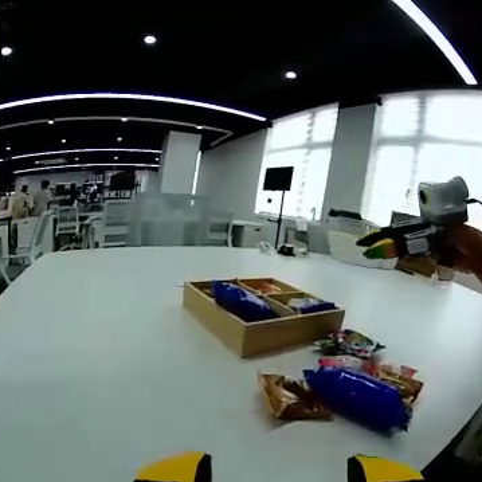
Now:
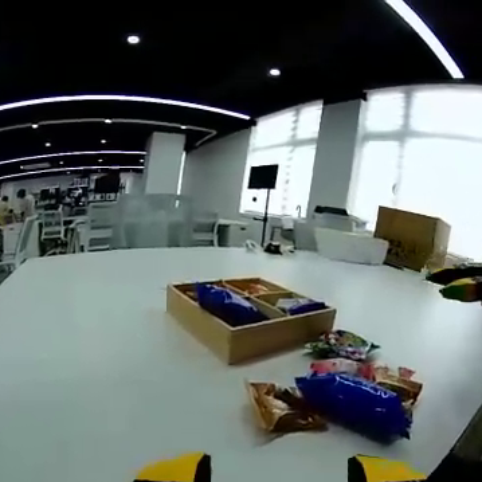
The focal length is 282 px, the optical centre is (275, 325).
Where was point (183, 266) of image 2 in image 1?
[199, 264]
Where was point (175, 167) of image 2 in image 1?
[190, 166]
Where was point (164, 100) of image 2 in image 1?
[180, 99]
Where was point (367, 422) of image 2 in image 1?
[369, 415]
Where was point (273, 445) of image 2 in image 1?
[280, 430]
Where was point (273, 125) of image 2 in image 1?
[288, 127]
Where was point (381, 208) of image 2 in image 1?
[395, 213]
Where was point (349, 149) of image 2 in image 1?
[364, 153]
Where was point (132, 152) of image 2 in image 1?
[147, 150]
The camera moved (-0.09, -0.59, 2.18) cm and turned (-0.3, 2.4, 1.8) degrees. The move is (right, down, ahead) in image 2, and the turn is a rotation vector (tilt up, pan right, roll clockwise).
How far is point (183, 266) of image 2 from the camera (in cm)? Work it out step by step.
Match in image 1: (199, 264)
Lens distortion: too large to triangulate
Depth ≈ 79.6 cm
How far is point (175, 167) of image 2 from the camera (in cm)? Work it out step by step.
Match in image 1: (190, 166)
Lens distortion: too large to triangulate
Depth ≈ 471.3 cm
